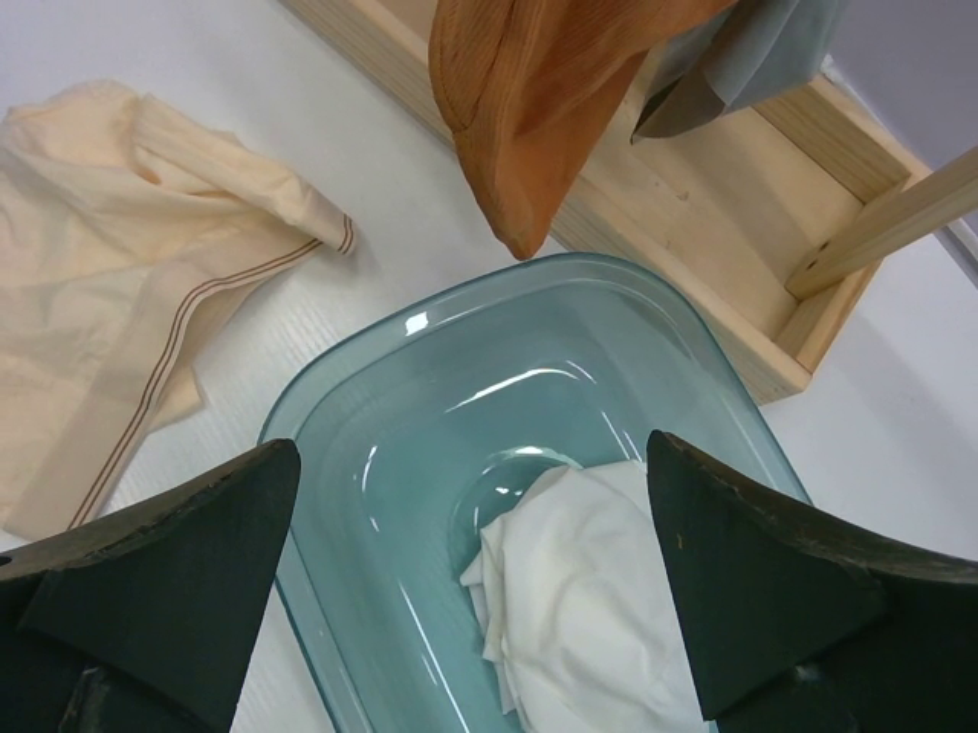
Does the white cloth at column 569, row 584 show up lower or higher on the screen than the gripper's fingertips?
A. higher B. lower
B
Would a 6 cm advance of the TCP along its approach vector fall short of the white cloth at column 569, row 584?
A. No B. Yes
A
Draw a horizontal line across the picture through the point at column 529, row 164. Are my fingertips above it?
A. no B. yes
A
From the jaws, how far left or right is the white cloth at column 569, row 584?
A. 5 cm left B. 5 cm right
B
